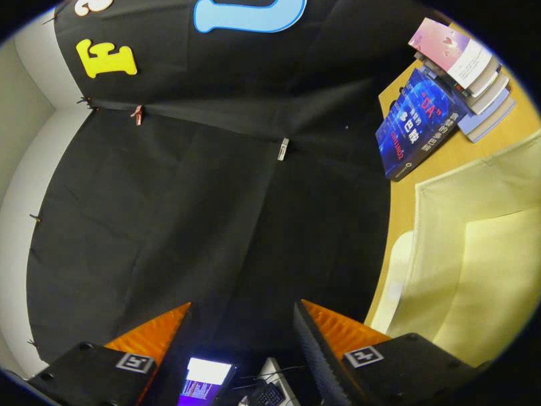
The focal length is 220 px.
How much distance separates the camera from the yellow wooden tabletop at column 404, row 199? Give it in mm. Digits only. 429
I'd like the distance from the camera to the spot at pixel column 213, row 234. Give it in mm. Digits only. 763
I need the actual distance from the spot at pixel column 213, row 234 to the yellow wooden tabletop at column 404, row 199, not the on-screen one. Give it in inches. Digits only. 24.6
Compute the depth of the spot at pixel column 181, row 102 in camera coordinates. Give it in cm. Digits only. 87.0
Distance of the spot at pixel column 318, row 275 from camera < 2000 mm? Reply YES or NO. YES
